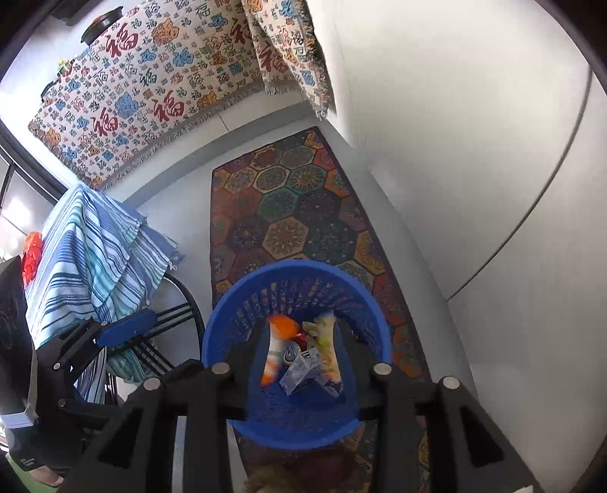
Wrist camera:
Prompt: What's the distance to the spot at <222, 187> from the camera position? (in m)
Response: Depth: 0.822 m.

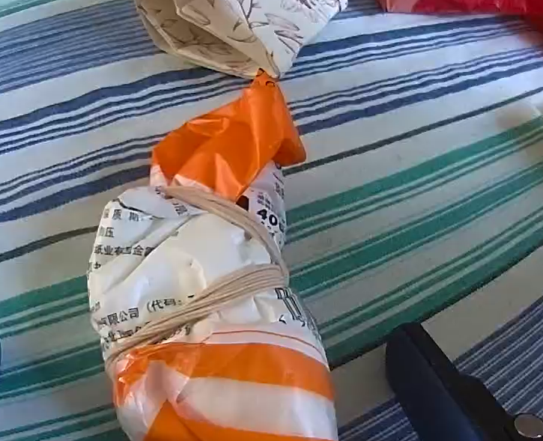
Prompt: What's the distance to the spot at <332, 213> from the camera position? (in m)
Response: Depth: 0.139 m.

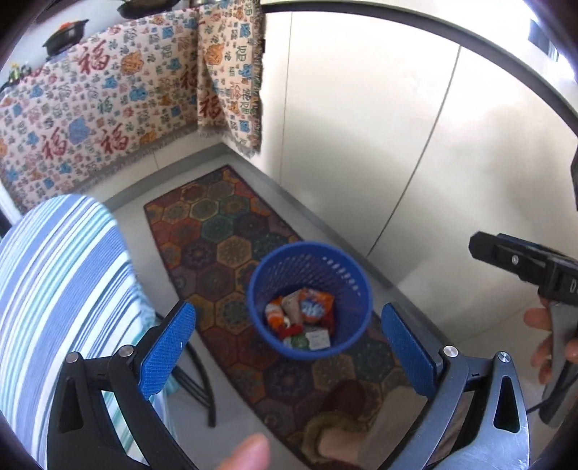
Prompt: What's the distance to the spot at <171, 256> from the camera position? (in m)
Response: Depth: 0.775 m.

